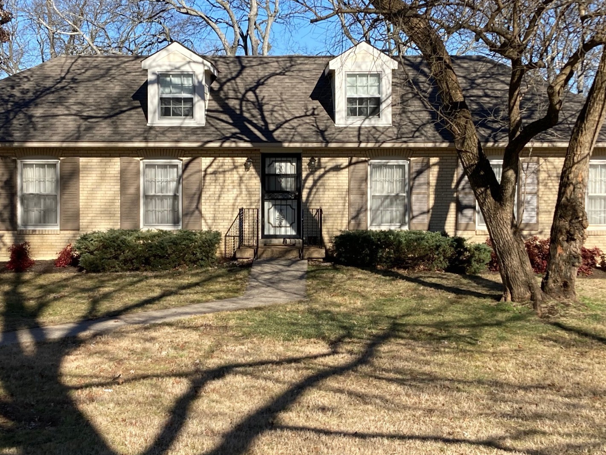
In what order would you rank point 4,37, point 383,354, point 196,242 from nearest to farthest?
point 383,354, point 4,37, point 196,242

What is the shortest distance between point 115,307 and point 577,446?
7982mm

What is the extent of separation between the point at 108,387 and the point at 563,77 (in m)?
7.34

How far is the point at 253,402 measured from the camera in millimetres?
6409

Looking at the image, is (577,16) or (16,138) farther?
(16,138)

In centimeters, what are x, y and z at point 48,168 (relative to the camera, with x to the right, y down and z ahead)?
(-647, -150, 1645)

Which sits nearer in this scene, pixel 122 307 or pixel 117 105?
pixel 122 307

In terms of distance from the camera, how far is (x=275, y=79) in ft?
61.9

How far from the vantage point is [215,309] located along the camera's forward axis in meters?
10.9

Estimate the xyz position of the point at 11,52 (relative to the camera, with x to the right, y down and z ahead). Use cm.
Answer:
(-1485, -891, 3278)

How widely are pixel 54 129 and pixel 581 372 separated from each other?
13511mm

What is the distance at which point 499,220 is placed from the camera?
36.4 feet

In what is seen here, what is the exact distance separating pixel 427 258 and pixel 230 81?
7913 millimetres

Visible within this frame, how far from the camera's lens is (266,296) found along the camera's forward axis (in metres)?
12.0

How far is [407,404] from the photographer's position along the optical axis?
6.42m

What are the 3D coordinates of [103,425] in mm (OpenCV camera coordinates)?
(-1749, 1727, 5742)

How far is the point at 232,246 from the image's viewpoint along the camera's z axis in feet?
54.7

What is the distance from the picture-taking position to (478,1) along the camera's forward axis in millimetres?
9131

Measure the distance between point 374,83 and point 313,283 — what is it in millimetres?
6310

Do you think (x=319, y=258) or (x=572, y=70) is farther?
(x=319, y=258)

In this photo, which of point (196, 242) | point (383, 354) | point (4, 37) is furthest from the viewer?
point (196, 242)

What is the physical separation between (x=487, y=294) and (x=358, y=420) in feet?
23.5

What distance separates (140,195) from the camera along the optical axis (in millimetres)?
16471
